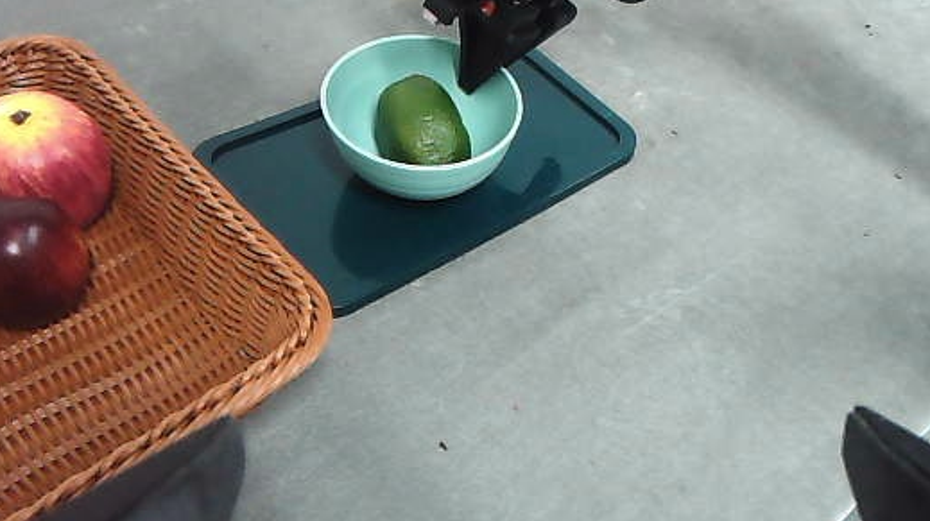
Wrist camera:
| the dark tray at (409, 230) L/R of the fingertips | left |
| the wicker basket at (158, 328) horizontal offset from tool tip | left: 20.4 centimeters |
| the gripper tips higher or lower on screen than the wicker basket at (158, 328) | lower |
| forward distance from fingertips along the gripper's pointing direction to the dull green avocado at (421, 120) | 39.1 centimeters |
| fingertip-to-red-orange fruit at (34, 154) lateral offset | left: 26.0 centimeters |
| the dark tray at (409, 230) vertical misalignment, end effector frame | down: 10.0 centimeters |
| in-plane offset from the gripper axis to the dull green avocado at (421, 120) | left: 7.9 centimeters; down: 3.6 centimeters |
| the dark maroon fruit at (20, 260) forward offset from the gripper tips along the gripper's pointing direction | 24.9 centimeters |
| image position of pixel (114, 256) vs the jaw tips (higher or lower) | higher |
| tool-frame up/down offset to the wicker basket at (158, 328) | down: 12.2 centimeters |
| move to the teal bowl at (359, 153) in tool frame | left: 11.0 centimeters; down: 4.8 centimeters; forward: 35.6 centimeters |
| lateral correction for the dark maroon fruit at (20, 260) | left |
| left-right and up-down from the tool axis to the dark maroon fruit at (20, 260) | left: 24.7 centimeters; down: 7.2 centimeters |
